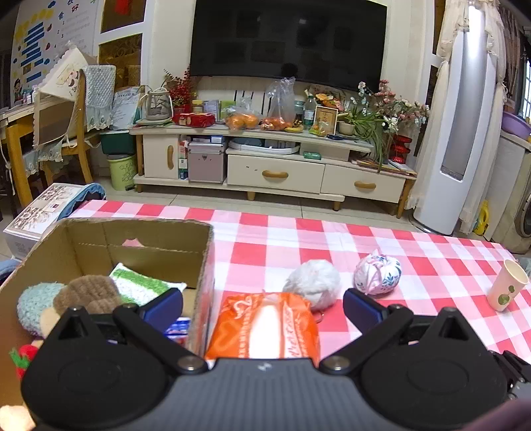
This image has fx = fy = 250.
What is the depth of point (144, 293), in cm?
21.8
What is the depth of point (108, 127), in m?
1.210
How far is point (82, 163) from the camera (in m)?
1.134
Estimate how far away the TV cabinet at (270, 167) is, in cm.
131.5
